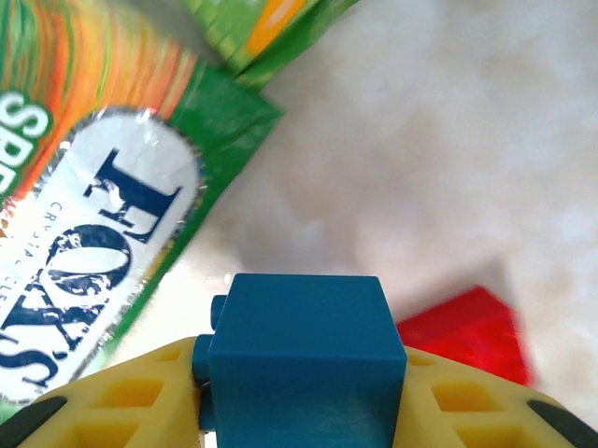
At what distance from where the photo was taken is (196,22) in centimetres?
9.4

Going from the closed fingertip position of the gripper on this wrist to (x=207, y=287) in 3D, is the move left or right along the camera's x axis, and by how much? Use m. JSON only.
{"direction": "left", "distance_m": 0.030}

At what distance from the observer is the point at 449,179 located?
122mm

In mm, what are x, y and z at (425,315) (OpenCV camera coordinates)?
(48, 32, 133)

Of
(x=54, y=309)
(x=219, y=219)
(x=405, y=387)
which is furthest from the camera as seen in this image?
(x=219, y=219)

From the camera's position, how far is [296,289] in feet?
0.296

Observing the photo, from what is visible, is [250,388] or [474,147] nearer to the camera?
[250,388]

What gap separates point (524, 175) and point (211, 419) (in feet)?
0.402

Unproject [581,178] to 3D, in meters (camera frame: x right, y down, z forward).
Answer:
(0.101, -0.017, 0.127)

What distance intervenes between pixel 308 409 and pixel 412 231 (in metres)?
0.074

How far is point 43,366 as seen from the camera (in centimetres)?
10.6

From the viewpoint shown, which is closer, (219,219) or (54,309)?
(54,309)

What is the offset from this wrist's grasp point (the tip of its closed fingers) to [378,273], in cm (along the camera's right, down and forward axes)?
(3.0, -1.8, 3.6)

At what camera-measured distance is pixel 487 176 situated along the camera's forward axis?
0.123 metres

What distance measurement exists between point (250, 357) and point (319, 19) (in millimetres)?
82

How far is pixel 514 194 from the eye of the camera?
0.126 metres

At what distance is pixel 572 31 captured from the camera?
112 mm

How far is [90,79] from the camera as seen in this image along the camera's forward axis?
3.30 inches

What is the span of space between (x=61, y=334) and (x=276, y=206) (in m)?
0.072

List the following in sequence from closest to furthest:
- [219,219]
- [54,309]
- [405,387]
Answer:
[405,387] → [54,309] → [219,219]

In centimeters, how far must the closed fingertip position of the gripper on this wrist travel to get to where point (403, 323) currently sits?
5.7

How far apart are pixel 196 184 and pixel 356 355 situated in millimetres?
59

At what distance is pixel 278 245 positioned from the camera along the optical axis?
124 millimetres

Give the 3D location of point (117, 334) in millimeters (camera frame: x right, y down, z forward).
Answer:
(-52, 32, 109)

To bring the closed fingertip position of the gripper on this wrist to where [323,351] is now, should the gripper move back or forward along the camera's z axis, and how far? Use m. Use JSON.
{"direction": "back", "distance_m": 0.023}

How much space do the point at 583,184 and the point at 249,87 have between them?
0.392 feet

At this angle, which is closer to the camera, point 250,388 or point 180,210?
point 250,388
